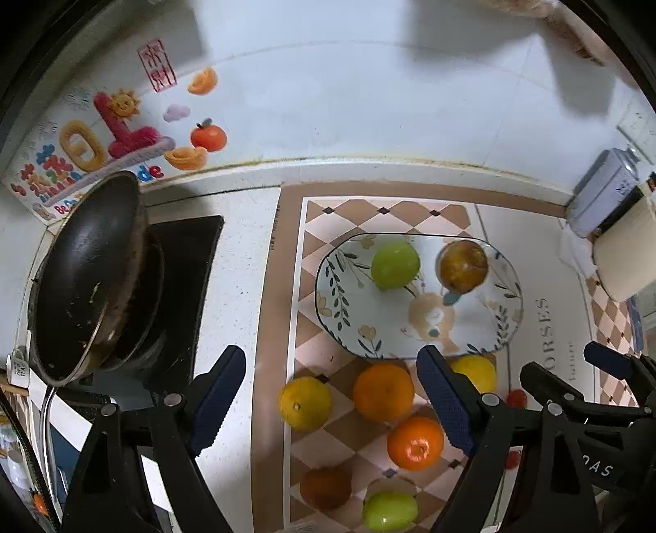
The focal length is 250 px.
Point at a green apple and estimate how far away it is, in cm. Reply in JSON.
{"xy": [395, 265], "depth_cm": 26.9}
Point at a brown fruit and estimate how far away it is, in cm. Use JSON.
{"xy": [324, 487], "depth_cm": 18.4}
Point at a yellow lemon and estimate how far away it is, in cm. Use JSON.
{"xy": [304, 400], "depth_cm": 21.6}
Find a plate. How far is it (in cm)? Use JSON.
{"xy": [374, 322], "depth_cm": 28.9}
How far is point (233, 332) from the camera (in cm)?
30.2
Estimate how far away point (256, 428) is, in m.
0.251
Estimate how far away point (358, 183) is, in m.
0.386
